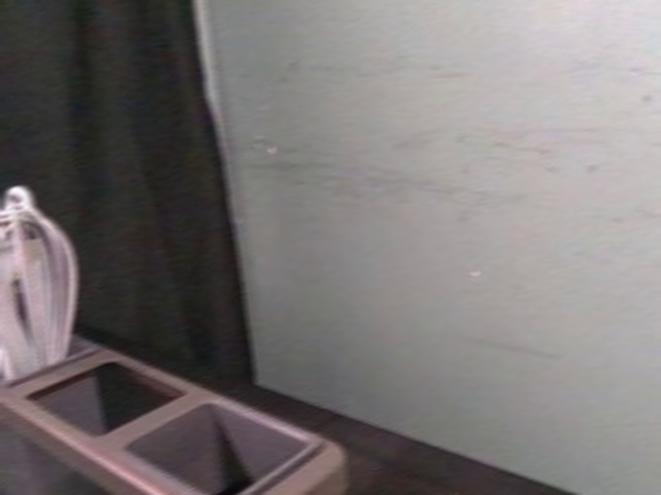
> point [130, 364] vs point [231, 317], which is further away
point [231, 317]
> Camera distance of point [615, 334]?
27.0 inches
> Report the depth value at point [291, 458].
8.8 inches
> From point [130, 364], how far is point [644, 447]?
24.7 inches
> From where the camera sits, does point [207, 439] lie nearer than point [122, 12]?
yes
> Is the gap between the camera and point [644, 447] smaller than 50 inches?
yes
